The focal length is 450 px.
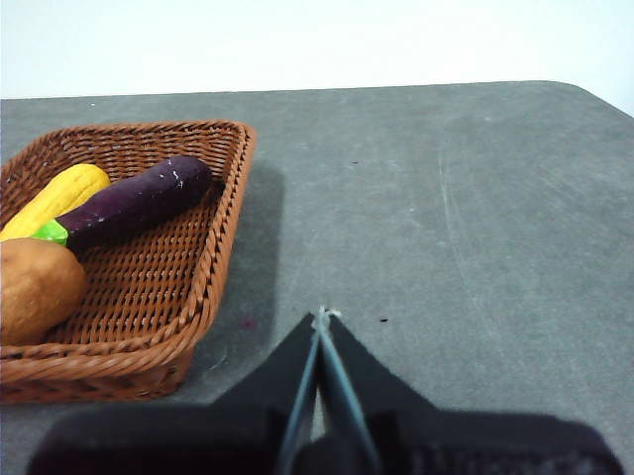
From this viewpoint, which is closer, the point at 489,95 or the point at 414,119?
the point at 414,119

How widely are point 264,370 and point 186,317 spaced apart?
0.422 ft

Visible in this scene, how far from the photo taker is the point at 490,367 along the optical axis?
0.260 metres

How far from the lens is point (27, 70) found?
2.229 ft

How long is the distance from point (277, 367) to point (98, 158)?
1.275 ft

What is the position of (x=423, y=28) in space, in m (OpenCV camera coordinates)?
(0.149, -0.314, 0.677)

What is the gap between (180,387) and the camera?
0.252m

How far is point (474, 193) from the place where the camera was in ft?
1.408

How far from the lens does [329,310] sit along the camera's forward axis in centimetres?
29.8

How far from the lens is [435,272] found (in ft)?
1.091

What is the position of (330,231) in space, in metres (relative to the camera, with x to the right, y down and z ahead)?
(0.005, -0.004, 0.381)

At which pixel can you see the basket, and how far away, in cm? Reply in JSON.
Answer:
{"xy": [213, 271], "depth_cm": 24.0}

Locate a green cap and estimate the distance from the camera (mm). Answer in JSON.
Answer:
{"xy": [52, 233], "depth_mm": 280}

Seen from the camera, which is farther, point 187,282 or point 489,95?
point 489,95

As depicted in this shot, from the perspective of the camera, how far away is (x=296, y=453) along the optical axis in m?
0.087

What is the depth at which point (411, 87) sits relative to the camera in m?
0.722

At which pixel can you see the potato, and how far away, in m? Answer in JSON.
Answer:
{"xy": [35, 288], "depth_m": 0.237}

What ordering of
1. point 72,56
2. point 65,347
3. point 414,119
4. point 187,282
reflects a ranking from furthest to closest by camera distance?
point 72,56
point 414,119
point 187,282
point 65,347

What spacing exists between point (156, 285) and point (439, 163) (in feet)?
1.048

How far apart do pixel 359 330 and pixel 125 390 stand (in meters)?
0.138
